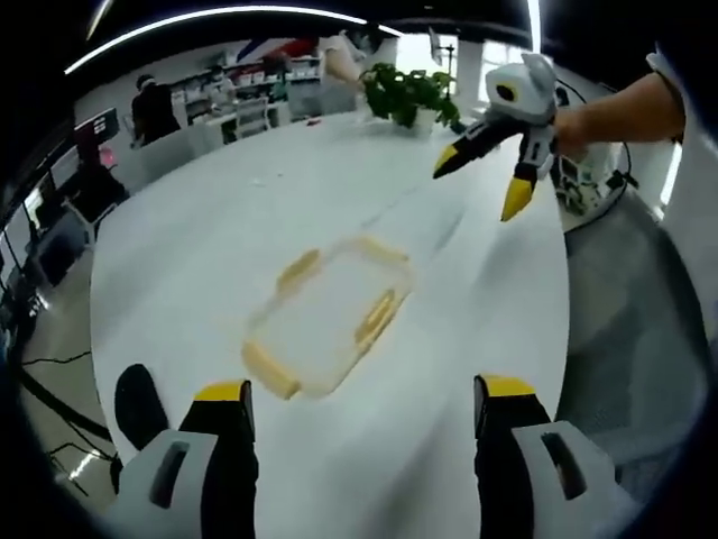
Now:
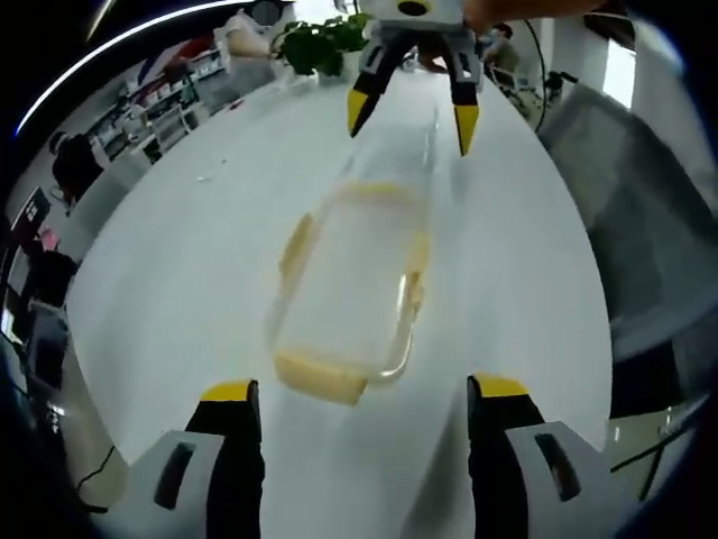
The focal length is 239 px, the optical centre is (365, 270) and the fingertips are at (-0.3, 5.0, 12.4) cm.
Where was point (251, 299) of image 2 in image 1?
[248, 297]
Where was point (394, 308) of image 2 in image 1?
[343, 346]
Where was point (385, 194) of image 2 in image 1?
[388, 257]
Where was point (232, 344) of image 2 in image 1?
[220, 325]
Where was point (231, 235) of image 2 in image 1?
[257, 241]
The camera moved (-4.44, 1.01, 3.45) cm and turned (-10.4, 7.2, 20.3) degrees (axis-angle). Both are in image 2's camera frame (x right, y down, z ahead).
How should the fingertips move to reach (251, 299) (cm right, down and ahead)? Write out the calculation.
In image 1: (248, 297)
Lens distortion: small
Without the rotation = (248, 297) rotated by (10.4, -7.2, -20.3) degrees = (222, 301)
Shift in x = 222 - 251 = -29 px
Pixels from centre = 222 - 365 = -143 px
Depth = (focal length × move right - pixels from centre × move ahead) / shift = (239 × (-4.44) - (-143) × 3.45) / (-29) = (-1061.16 - (-493.35)) / (-29) = -567.81 / (-29) = 19.6 cm
Right of the camera ≈ -10.2 cm
Down from the camera ≈ 2.6 cm
From the fingertips = (right, down, depth) - fingertips = (-10.2, 2.6, 19.6) - (-0.3, 5.0, 12.4) = (-9.9, -2.4, 7.2) cm
Between the fingers? no
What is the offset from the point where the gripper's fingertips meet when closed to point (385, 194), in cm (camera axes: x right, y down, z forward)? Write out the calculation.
In image 1: (388, 257)
Lens distortion: small
Without the rotation = (388, 257) rotated by (10.4, -7.2, -20.3) degrees = (345, 211)
Shift in x = 345 - 385 = -40 px
Pixels from centre = 345 - 365 = -20 px
Depth = (focal length × move right - pixels from centre × move ahead) / shift = (239 × (-4.44) - (-20) × 3.45) / (-40) = (-1061.16 - (-69)) / (-40) = -992.16 / (-40) = 24.8 cm
Right of the camera ≈ 2.2 cm
Down from the camera ≈ -8.2 cm
From the fingertips = (right, down, depth) - fingertips = (2.2, -8.2, 24.8) - (-0.3, 5.0, 12.4) = (2.5, -13.2, 12.4) cm
Between the fingers? no
